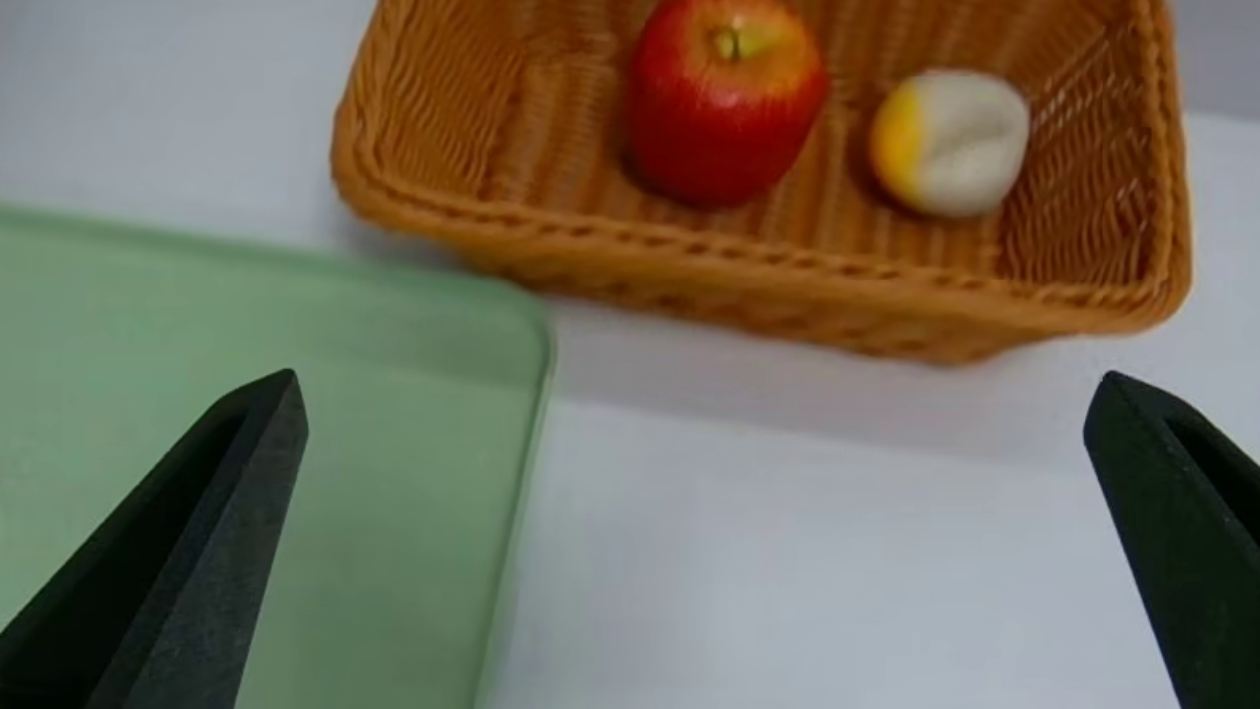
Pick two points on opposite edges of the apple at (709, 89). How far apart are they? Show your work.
Real size: about 7.3 cm
Endpoints: (634, 52), (805, 138)
Size in pixels = sqrt((805 - 634)^2 + (138 - 52)^2) = 191 px
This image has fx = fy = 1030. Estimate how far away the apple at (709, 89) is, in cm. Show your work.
Depth = focal length * real size / size in pixels = 1030 * 7.3 / 191 = 39.4 cm
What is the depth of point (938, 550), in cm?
38.8
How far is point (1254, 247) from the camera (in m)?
0.46
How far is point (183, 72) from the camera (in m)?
0.49
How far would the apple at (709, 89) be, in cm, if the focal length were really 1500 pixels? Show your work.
Depth = focal length * real size / size in pixels = 1500 * 7.3 / 191 = 57.3 cm
